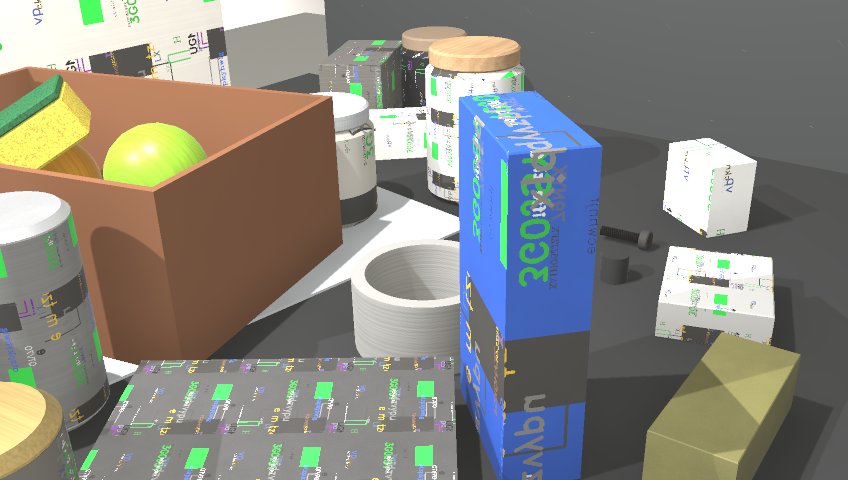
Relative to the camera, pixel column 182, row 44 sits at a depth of 124.0 cm.
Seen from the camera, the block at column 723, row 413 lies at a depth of 41.6 cm.
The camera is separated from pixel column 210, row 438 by 41.2 cm.
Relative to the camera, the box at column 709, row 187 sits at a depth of 66.1 cm.
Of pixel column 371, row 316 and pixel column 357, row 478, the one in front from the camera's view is pixel column 357, row 478.
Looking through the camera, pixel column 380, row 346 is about 51.3 cm away.
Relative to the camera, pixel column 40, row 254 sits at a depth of 42.5 cm.
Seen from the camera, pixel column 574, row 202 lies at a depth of 36.1 cm.
